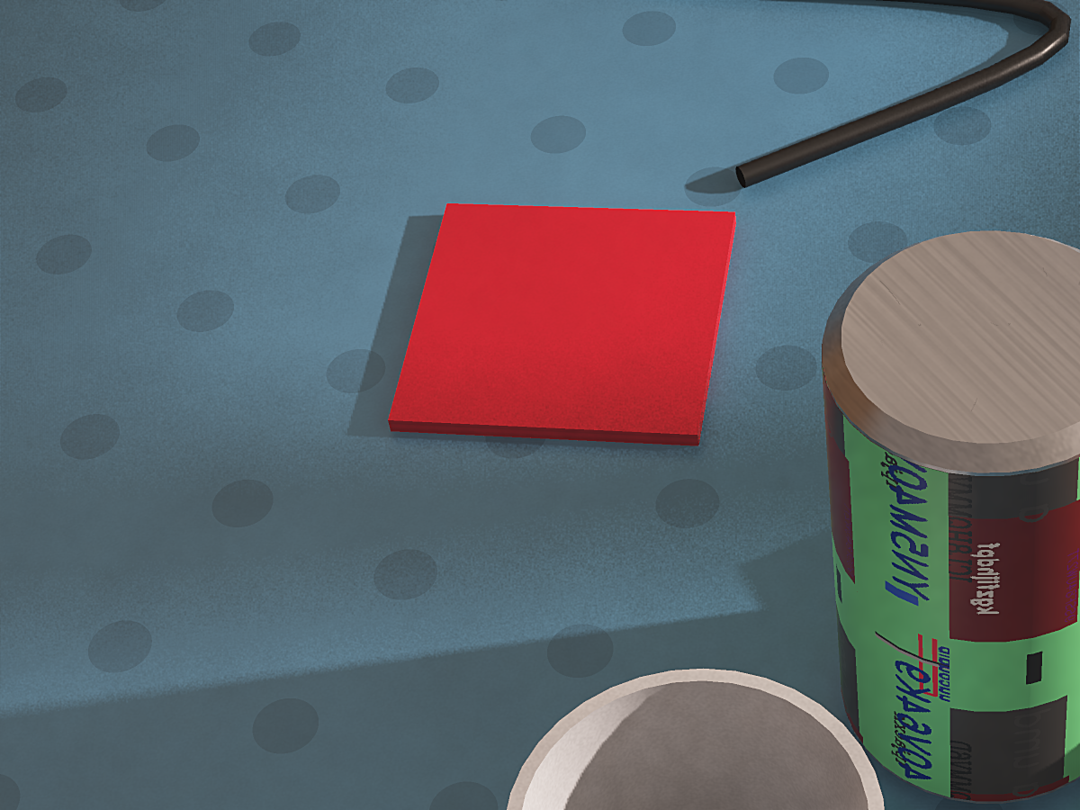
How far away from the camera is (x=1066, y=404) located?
50.5 cm

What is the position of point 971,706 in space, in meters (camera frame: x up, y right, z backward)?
(-0.064, 0.092, -0.558)

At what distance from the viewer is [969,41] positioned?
0.762 meters

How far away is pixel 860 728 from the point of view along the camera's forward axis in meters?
0.595

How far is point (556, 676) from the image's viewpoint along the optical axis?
627 mm

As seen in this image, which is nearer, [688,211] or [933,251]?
[933,251]

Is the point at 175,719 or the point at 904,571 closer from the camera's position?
the point at 904,571

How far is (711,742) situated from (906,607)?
0.050 m

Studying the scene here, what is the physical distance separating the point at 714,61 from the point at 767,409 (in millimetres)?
139

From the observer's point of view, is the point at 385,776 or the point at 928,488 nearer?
the point at 928,488

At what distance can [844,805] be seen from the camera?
515 millimetres

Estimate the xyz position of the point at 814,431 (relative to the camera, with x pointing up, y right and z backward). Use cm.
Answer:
(-0.7, 7.0, -66.9)

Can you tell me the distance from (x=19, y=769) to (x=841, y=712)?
0.644ft

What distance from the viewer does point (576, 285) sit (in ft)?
2.324

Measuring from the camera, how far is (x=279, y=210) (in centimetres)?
74.9

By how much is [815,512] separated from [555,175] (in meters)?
0.146

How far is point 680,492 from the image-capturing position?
661mm

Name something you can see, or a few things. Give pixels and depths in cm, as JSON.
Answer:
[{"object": "tile", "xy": [567, 324], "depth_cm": 69.9}]
